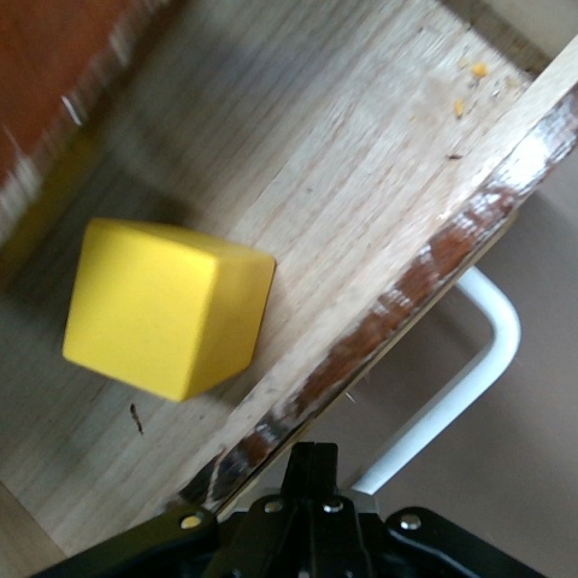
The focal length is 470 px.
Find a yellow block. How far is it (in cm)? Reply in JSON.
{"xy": [171, 308], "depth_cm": 13.3}
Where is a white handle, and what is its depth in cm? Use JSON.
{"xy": [505, 340], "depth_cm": 15.4}
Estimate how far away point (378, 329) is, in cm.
11.6
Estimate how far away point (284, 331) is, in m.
0.178
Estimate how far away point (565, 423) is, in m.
0.282
